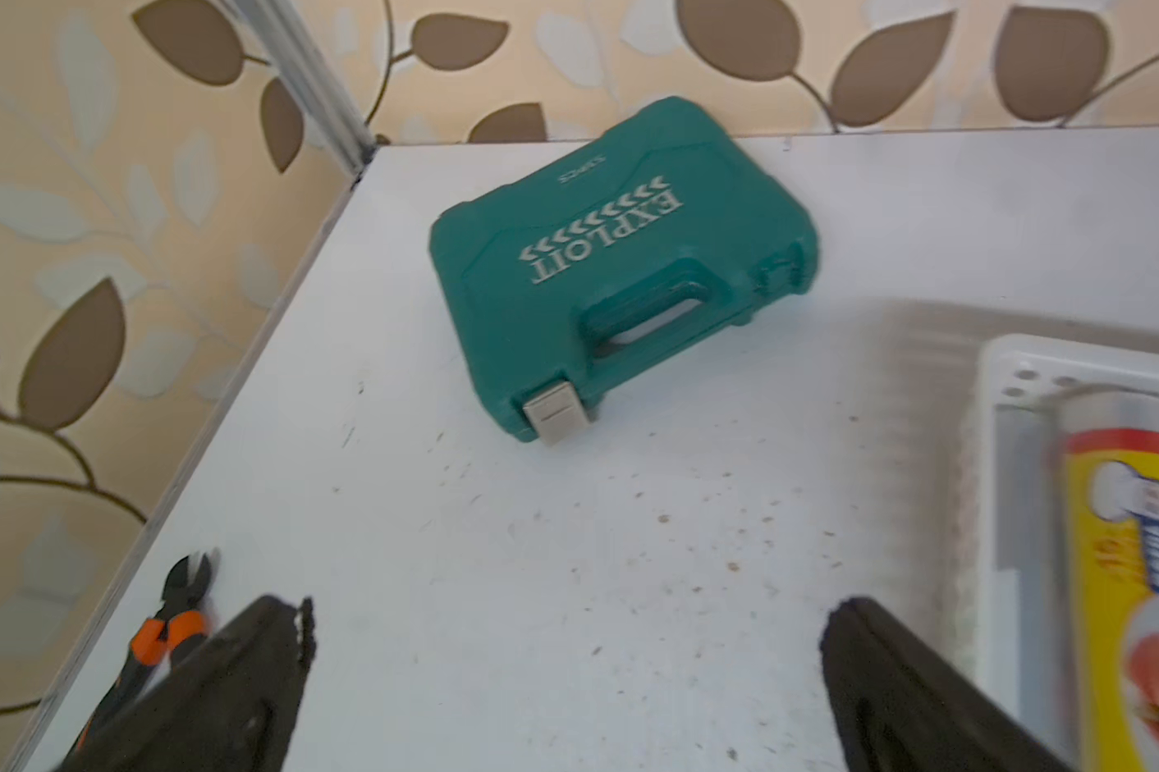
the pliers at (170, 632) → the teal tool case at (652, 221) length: 40.5 cm.
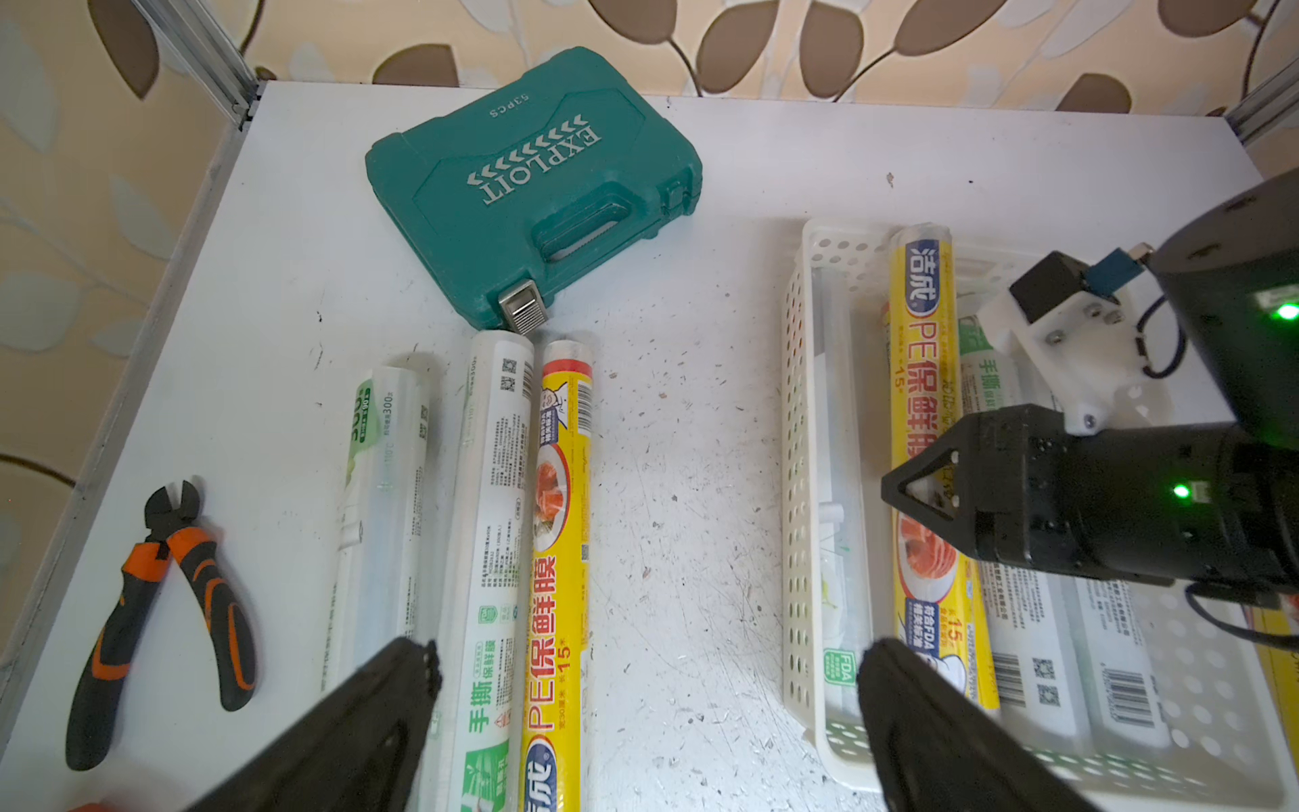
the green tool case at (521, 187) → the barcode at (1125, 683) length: 52.9 cm.
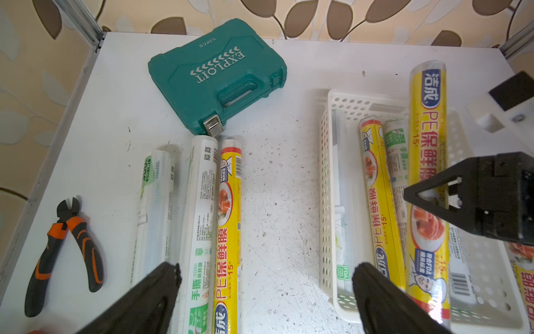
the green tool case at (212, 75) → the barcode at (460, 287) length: 53.6 cm.
